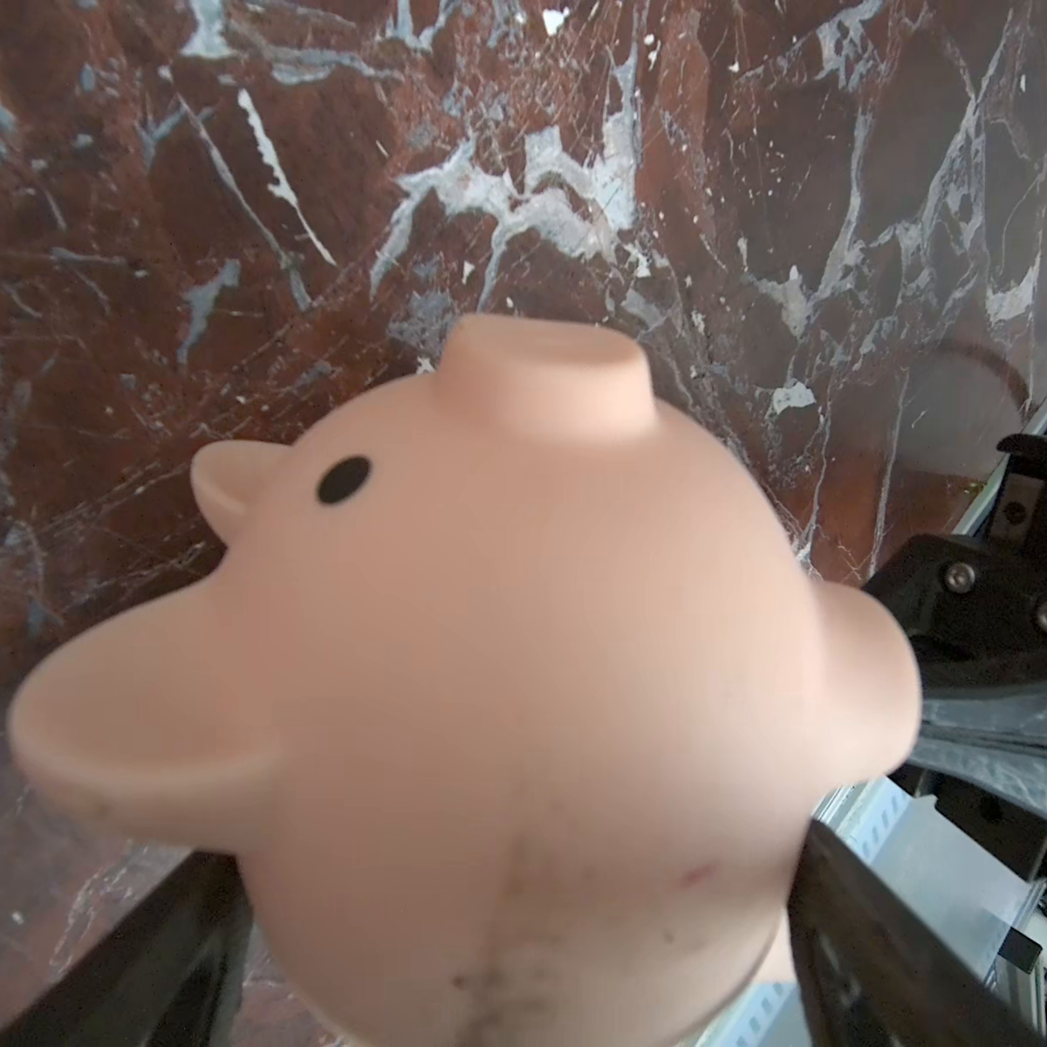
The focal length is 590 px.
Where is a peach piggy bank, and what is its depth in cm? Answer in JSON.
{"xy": [509, 695], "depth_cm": 6.4}
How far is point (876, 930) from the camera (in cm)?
7.1
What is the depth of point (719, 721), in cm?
6.8
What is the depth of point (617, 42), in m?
0.155
